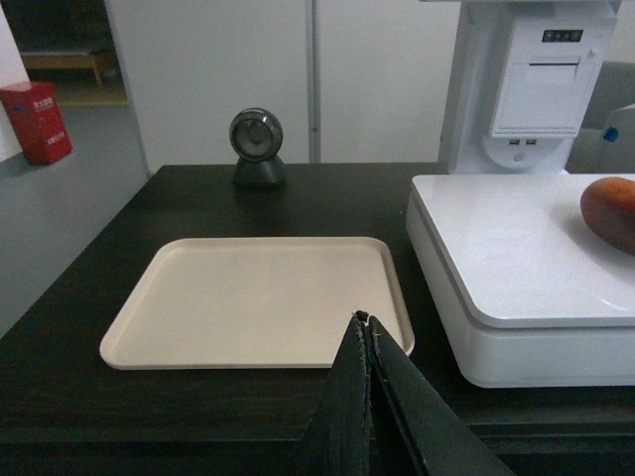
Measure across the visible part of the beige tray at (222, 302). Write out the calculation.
True size ≈ 30.7 cm
Endpoints: (124, 304), (403, 301)
Size in the image = √((403 − 124)² + (304 − 301)²) = 279 px
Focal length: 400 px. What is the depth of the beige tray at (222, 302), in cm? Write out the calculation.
Distance = focal length × true size / size in the image = 400 × 30.7 / 279 = 44.0 cm
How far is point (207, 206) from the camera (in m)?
0.663
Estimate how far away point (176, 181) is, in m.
0.746
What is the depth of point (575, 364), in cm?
32.1
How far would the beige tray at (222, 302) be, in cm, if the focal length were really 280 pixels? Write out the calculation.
Distance = focal length × true size / size in the image = 280 × 30.7 / 279 = 30.8 cm
